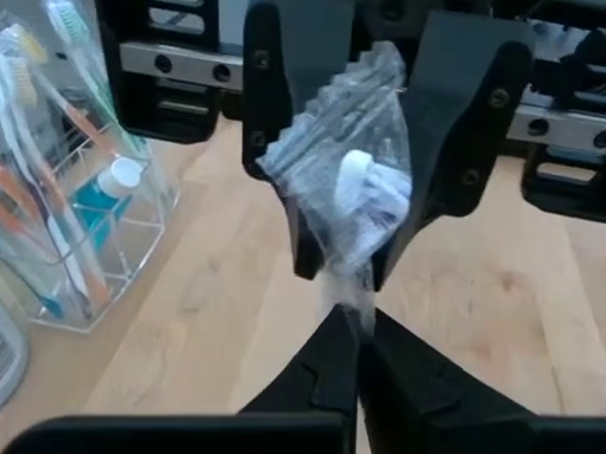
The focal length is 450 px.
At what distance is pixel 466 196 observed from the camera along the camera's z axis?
0.142 m

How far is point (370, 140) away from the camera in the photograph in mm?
96

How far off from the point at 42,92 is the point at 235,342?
0.722 ft

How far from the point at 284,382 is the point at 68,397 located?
299mm

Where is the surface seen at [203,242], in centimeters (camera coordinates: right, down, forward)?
(-9.2, 1.5, 42.2)

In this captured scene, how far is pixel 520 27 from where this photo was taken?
11.6 centimetres

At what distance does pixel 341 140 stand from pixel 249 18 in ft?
0.174

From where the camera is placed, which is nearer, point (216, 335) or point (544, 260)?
point (216, 335)

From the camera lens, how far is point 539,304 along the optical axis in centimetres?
38.7

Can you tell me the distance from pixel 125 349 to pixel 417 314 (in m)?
0.232

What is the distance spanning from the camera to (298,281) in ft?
1.289

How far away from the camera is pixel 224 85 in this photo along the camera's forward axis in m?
0.150

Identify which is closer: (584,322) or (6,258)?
(6,258)

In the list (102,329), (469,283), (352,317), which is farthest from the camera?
(469,283)

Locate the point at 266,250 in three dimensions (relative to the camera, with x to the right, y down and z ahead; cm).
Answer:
(-3.4, 2.2, 41.7)

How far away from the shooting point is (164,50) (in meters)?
0.148

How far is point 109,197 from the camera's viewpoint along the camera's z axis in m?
0.331
